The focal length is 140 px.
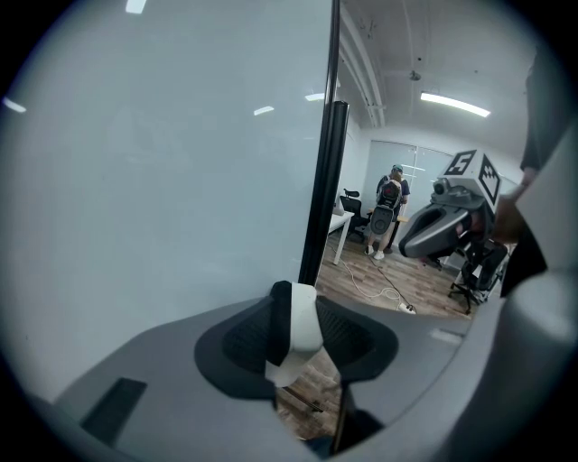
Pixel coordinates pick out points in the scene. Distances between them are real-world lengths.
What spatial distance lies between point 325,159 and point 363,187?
348.5cm

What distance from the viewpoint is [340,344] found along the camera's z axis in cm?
6.8

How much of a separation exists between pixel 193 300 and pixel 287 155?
11.9 centimetres

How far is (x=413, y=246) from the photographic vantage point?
0.14 meters

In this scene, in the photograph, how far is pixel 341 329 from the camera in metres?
0.07

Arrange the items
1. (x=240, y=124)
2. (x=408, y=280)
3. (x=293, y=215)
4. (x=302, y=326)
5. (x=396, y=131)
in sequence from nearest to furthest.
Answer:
(x=240, y=124), (x=302, y=326), (x=293, y=215), (x=408, y=280), (x=396, y=131)

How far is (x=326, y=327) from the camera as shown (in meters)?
0.08

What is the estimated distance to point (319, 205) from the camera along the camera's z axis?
0.16 m

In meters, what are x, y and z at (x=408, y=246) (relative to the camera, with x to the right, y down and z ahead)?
(0.154, 0.021, 0.145)

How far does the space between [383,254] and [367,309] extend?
8.767 ft

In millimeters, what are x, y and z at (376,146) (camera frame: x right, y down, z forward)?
(2014, -1994, 2607)

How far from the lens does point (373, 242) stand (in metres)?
2.27

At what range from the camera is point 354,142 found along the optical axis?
2.45 metres

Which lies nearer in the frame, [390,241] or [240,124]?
[240,124]

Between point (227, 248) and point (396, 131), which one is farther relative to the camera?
point (396, 131)

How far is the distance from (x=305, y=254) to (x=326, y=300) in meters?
0.09

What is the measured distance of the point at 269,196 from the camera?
0.10 metres

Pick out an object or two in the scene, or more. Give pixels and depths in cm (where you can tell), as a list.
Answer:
- eraser [302,322]: 8.8 cm
- person [391,200]
